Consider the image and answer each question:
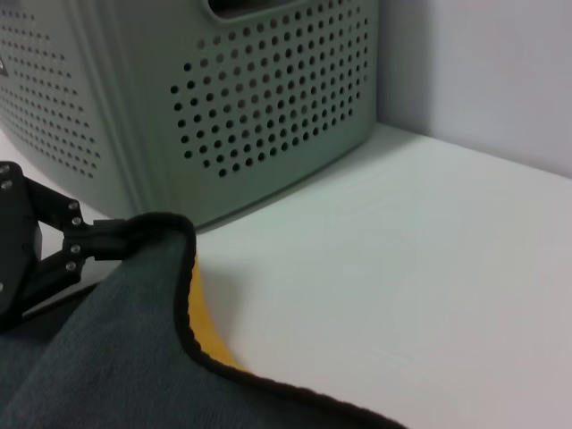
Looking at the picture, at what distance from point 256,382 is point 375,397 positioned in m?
0.052

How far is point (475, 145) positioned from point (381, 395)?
252 millimetres

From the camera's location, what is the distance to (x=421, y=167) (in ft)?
1.333

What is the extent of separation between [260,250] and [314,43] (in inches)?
5.69

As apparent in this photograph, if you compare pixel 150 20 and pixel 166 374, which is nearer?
pixel 166 374

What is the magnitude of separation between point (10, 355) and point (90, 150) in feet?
0.465

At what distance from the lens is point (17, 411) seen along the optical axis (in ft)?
0.702

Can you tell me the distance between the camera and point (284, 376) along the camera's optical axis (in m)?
0.246

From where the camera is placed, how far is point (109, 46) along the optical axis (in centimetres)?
28.7

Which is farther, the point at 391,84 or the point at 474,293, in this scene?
the point at 391,84

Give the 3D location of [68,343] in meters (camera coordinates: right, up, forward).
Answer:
(-0.096, -0.055, 0.235)

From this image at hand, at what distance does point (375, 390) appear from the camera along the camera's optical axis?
0.770 feet

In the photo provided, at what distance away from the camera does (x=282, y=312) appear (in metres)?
0.283

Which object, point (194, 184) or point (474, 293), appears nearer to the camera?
point (474, 293)

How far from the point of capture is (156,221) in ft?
0.925

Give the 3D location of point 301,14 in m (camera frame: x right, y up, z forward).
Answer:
(0.006, 0.128, 0.346)

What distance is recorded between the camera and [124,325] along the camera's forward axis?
0.242 meters

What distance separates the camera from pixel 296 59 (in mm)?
358

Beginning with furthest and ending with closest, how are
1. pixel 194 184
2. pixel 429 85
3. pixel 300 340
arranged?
pixel 429 85, pixel 194 184, pixel 300 340

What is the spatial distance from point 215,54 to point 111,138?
0.256 feet

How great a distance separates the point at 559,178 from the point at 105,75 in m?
0.299

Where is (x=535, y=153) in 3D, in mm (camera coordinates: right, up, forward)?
(172, 44, 384)

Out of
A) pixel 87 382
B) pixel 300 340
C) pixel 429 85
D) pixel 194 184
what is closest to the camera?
pixel 87 382
